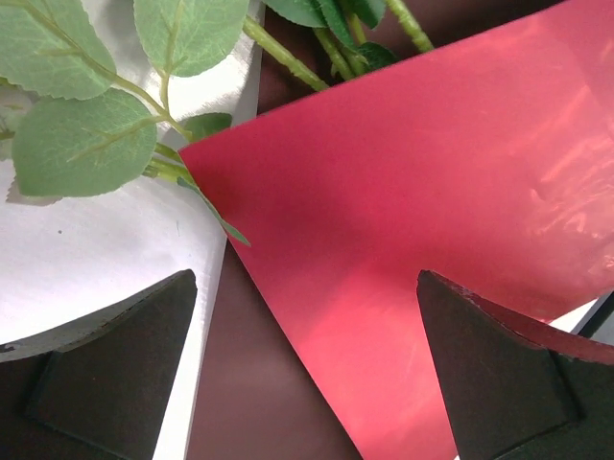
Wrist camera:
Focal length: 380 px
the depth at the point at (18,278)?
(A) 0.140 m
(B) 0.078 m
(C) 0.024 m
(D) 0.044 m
(A) 0.140 m
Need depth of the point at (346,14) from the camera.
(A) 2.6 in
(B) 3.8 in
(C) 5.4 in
(C) 5.4 in
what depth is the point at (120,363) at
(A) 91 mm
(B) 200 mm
(A) 91 mm
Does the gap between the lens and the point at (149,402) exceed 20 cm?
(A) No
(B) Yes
(A) No
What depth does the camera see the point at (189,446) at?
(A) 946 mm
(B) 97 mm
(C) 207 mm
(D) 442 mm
(C) 207 mm
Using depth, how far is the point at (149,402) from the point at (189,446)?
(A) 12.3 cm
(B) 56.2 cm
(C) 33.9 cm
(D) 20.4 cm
(A) 12.3 cm
